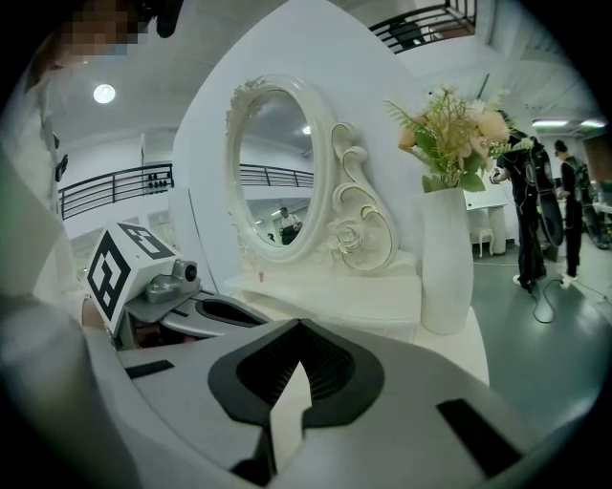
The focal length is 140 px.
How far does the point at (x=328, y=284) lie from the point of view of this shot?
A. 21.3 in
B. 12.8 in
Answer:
B
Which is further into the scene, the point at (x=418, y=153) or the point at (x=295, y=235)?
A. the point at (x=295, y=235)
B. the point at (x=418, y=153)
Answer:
A
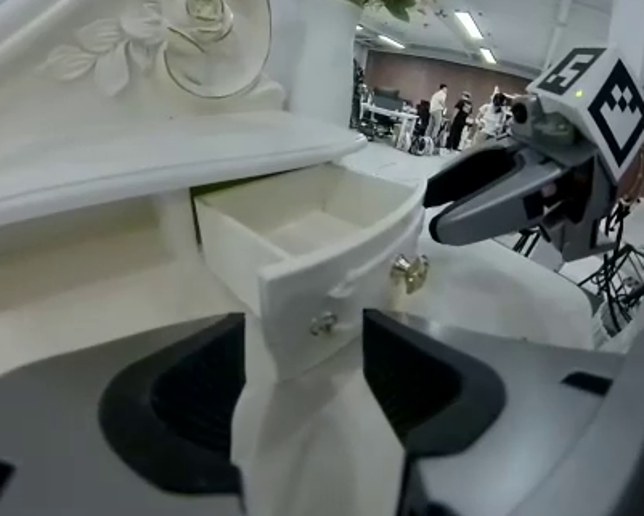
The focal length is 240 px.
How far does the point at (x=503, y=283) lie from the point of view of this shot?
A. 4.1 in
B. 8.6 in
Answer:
B
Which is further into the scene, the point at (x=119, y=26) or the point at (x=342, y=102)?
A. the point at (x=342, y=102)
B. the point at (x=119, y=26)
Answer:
A
